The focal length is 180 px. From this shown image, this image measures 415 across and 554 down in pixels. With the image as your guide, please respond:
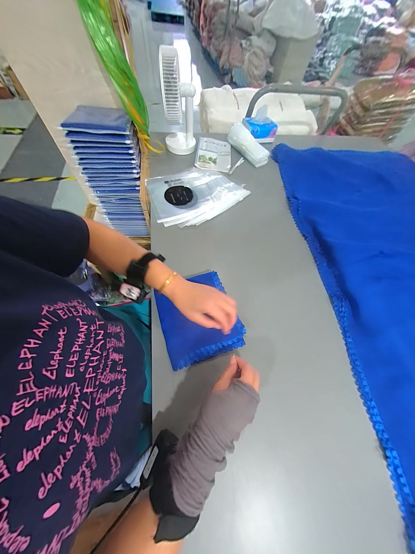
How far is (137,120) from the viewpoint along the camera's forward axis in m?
0.588

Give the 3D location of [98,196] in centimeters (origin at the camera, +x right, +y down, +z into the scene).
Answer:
(-41.7, -30.7, 69.2)

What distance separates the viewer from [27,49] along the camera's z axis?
46.1 cm

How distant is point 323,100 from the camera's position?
1.279m

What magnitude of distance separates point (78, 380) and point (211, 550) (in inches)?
16.99

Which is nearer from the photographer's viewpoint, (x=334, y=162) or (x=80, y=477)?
(x=80, y=477)

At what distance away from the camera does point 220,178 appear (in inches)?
27.28

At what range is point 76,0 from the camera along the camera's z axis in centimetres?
39.4

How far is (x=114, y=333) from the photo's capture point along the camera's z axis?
272mm

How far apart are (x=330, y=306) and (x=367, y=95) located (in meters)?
1.537

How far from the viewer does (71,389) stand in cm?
19.5

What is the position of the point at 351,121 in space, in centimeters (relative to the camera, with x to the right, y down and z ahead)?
(99.2, -107.0, 124.5)

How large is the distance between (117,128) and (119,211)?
12.13 inches

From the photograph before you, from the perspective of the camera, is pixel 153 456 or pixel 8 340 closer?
pixel 8 340

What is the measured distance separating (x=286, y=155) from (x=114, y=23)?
666 millimetres

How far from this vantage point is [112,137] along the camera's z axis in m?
0.528

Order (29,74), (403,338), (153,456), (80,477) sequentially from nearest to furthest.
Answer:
(80,477)
(153,456)
(403,338)
(29,74)

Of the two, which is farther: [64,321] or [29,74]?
[29,74]

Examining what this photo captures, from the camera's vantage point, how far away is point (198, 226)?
57.6cm

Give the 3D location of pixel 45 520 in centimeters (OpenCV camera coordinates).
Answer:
(-13.0, 19.6, 14.5)

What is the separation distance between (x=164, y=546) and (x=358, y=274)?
25.10 inches

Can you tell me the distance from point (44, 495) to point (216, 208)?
62.0 centimetres

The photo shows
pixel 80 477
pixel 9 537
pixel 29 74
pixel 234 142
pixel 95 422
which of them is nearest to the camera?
pixel 9 537
